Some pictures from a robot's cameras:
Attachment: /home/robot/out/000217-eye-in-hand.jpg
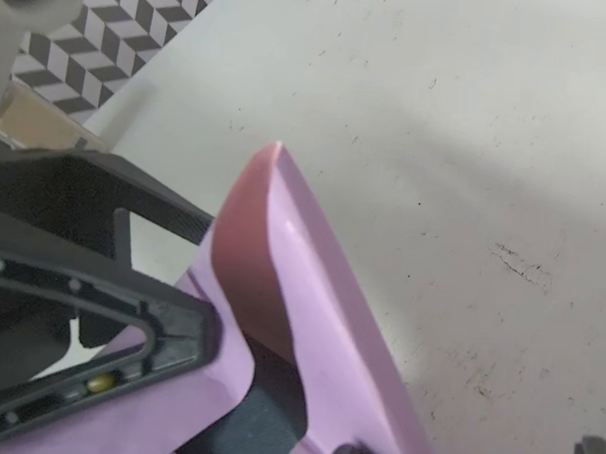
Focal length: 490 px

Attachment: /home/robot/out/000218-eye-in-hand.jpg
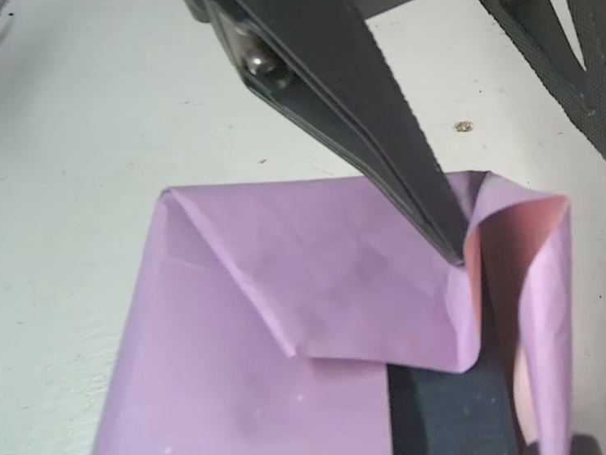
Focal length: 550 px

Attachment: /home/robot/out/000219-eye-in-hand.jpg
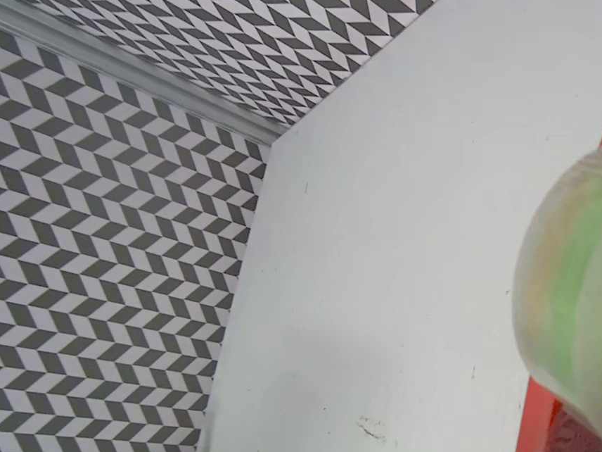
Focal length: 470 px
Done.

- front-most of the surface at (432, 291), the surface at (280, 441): surface at (432, 291)
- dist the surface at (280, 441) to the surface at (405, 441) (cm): 21.4
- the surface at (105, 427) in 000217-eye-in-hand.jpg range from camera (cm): 14.4
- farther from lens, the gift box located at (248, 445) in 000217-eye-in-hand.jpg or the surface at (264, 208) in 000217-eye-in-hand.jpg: gift box located at (248, 445) in 000217-eye-in-hand.jpg
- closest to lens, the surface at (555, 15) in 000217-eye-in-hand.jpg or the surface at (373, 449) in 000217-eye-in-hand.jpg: surface at (373, 449) in 000217-eye-in-hand.jpg
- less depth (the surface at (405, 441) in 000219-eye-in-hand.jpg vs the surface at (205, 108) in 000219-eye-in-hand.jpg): surface at (405, 441) in 000219-eye-in-hand.jpg
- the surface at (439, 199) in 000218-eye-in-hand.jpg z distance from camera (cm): 10.8
